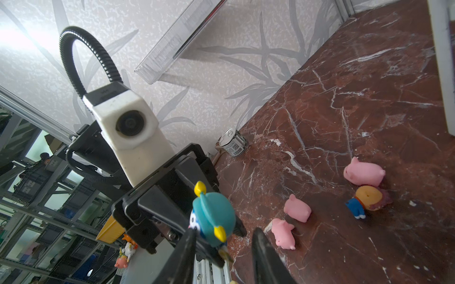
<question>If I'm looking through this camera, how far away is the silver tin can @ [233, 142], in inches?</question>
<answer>20.1 inches</answer>
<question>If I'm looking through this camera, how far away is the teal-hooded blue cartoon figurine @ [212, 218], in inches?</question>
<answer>3.5 inches</answer>
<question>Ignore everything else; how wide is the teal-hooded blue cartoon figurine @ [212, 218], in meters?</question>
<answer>0.028 meters</answer>
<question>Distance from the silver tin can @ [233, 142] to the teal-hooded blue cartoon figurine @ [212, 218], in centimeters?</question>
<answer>42.6 centimeters</answer>
